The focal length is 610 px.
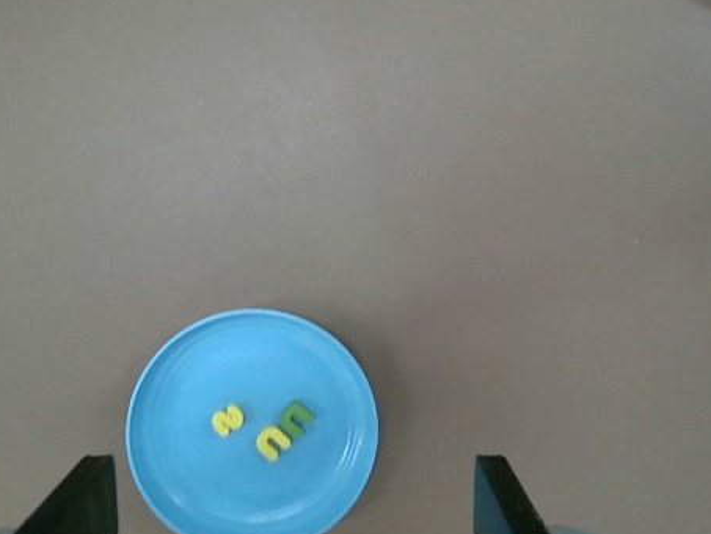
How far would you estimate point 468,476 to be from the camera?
0.530 m

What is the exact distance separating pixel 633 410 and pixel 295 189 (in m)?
0.348

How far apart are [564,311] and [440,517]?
205 millimetres

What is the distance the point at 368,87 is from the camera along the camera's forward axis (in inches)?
19.37

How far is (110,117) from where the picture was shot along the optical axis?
47.3 cm

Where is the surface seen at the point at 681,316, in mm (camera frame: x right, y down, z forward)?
(283, 42, 537)

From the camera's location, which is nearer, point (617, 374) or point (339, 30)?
point (339, 30)

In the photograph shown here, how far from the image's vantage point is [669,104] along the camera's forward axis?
52.0 centimetres

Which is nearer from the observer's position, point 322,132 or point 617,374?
point 322,132

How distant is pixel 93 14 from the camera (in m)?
0.464

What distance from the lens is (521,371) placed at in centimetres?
52.6

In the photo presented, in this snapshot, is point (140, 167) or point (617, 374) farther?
point (617, 374)

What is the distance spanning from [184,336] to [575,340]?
32.6 centimetres

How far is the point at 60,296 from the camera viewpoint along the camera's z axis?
481 mm

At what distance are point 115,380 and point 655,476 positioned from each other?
47.0cm

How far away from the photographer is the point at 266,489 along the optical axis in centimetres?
50.4

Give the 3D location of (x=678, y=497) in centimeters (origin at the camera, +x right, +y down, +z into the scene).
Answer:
(28.4, 20.2, 55.0)

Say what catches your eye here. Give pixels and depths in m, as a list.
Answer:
- blue plate (237,508): 0.503 m
